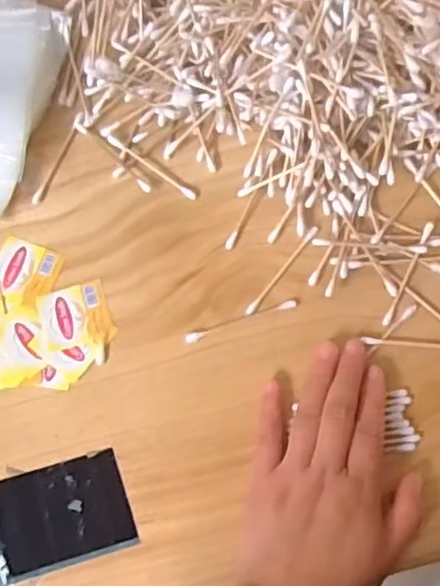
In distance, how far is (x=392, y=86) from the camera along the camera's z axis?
375mm

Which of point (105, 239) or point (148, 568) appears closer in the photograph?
point (148, 568)

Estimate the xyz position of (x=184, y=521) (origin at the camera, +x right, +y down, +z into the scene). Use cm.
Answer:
(-2.2, 14.1, 37.1)

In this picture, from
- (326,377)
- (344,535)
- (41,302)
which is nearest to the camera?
(344,535)

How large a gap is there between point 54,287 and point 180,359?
0.097 metres

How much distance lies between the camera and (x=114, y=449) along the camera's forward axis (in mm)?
378

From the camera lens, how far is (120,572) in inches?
14.38

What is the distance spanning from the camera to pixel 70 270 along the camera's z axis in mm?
409

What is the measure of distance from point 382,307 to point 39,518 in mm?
249

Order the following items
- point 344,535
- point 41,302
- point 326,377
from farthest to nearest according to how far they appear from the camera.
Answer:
point 41,302
point 326,377
point 344,535

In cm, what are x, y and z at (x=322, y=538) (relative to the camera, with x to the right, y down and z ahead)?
(5.6, 13.3, 32.2)

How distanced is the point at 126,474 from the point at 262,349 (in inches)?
4.49

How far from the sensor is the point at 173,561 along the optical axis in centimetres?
36.5

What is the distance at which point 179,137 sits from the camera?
1.382 feet

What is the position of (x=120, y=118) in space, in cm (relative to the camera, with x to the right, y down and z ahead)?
(-6.6, -11.7, 42.2)

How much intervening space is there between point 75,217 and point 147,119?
0.083 metres

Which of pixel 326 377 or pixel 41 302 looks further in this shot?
pixel 41 302

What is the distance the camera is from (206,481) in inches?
14.83

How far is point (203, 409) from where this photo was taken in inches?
15.11

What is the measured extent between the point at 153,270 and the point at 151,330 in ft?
0.133

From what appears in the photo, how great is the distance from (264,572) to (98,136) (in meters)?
0.296

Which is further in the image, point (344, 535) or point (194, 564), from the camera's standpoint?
point (194, 564)

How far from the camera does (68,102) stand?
0.434 metres
